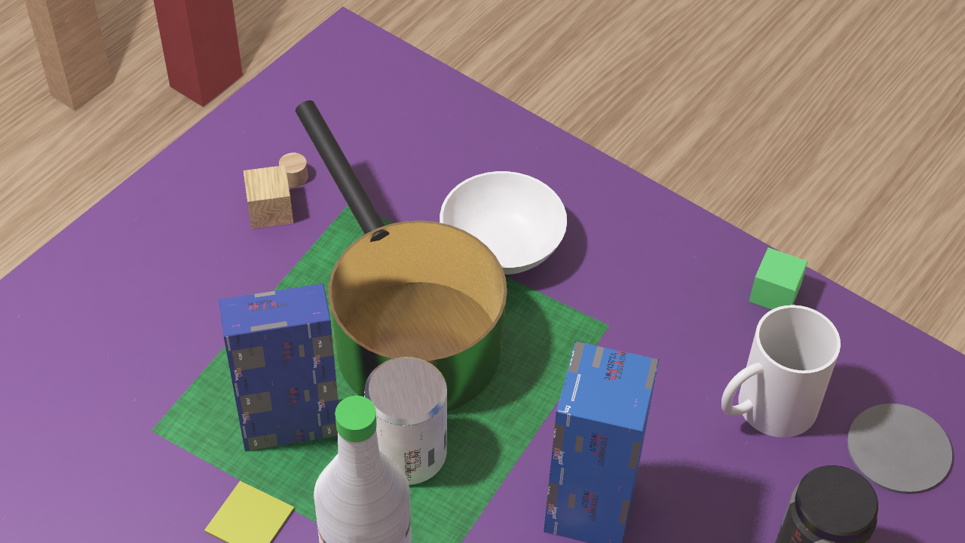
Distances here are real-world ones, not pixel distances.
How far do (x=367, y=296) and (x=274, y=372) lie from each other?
8.66 inches

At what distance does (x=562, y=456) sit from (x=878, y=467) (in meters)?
0.34

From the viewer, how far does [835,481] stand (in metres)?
1.33

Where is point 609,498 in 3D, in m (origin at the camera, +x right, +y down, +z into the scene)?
(0.110, 0.198, 1.344)

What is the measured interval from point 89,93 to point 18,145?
0.545 feet

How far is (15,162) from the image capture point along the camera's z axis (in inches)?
110.62

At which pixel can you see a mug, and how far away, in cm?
(781, 388), 142.7 cm

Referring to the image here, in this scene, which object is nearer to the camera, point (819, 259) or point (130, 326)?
point (130, 326)

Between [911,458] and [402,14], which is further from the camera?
[402,14]

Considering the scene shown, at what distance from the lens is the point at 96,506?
1425 millimetres

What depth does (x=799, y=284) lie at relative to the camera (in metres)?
1.57

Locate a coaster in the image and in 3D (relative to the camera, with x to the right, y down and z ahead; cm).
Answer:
[899, 448], at (39.9, 16.9, 147.8)

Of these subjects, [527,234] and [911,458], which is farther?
[527,234]

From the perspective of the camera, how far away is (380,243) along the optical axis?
1531 mm

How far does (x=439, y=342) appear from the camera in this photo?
154.4cm

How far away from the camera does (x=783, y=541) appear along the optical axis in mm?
1362

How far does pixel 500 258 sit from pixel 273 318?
0.35 m

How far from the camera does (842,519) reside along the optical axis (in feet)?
4.29

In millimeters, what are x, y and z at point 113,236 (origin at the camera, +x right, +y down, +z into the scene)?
(-388, -37, 1626)
